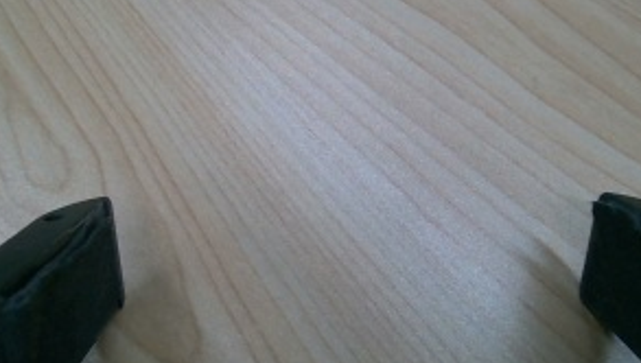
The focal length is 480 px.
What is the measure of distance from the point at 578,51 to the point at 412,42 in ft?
0.144

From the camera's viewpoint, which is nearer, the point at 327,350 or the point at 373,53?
the point at 327,350

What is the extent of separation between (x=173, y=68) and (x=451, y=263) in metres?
0.082

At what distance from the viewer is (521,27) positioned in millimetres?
130

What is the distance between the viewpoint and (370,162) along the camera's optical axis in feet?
0.360

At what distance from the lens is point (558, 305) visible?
0.096m

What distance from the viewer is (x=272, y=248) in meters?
0.100

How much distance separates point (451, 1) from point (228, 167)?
79 mm

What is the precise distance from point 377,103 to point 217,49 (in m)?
0.044

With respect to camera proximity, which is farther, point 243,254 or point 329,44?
point 329,44

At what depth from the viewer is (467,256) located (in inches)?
3.94

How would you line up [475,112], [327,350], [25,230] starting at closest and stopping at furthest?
[25,230], [327,350], [475,112]

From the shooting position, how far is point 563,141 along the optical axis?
0.373ft

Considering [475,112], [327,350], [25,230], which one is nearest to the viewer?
[25,230]

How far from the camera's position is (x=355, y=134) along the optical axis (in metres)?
0.113

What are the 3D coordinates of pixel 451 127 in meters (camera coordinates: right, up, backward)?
(0.031, 0.013, -0.115)

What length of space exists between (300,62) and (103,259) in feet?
0.231

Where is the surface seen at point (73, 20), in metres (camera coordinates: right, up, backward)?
(-0.068, 0.044, -0.127)

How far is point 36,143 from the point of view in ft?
0.360

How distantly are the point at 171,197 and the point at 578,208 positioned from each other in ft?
0.294

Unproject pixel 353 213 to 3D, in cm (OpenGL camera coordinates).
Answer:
(0.7, -0.7, -10.4)

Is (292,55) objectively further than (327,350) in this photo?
Yes

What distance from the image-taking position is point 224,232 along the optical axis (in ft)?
0.332
